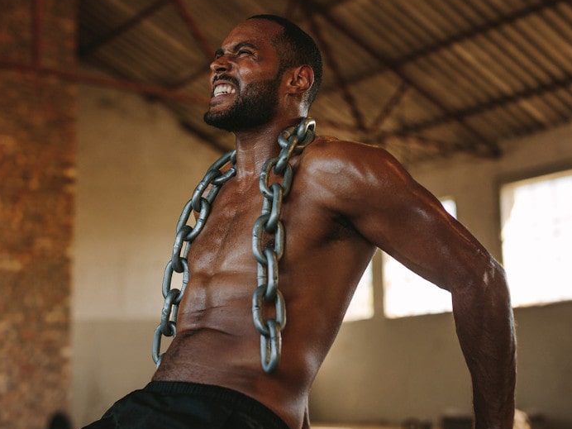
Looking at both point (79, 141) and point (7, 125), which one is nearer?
point (7, 125)

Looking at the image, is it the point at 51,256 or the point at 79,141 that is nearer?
the point at 51,256

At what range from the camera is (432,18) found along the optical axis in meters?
10.1

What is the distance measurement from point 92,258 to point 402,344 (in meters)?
4.66

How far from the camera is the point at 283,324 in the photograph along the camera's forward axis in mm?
1476

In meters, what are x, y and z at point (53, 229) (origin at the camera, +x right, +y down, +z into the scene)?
(-2.30, 0.15, 8.82)

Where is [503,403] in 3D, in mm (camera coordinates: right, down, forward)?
(363, 315, 1479)

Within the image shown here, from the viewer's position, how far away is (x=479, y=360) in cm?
149

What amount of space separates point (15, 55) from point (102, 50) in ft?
14.4

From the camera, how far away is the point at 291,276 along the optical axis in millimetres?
1576

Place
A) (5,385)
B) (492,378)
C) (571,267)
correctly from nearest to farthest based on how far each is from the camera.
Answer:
1. (492,378)
2. (5,385)
3. (571,267)

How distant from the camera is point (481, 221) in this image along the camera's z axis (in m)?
11.9

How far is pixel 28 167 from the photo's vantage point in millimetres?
8753

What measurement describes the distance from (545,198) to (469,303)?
33.2 feet

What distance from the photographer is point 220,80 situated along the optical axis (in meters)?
1.83

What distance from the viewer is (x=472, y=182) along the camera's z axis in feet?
40.2

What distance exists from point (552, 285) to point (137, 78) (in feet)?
22.6

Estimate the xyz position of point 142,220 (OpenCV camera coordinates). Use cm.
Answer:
(-219, 9, 1362)

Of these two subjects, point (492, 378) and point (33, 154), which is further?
point (33, 154)

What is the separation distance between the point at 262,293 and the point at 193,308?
0.75ft

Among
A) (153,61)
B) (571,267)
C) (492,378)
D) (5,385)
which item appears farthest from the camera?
(153,61)

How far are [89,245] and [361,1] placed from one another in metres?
5.45

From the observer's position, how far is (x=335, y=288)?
1616mm
